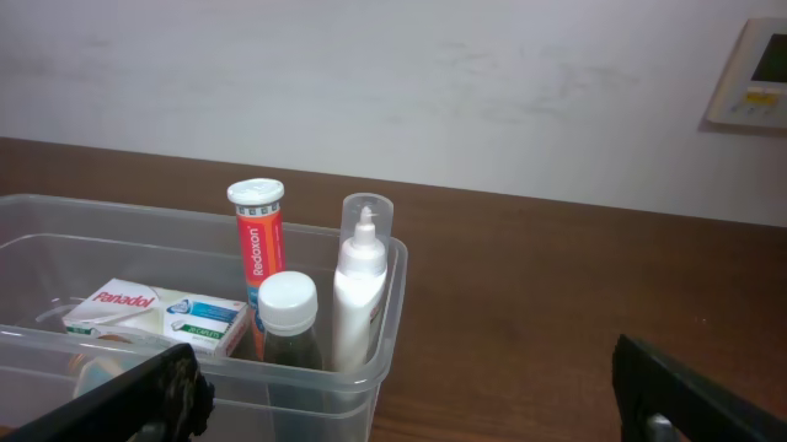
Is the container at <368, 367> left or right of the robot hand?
left
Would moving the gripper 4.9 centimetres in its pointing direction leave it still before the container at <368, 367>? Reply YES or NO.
YES
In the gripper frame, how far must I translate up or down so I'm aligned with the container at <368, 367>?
7.0 centimetres down
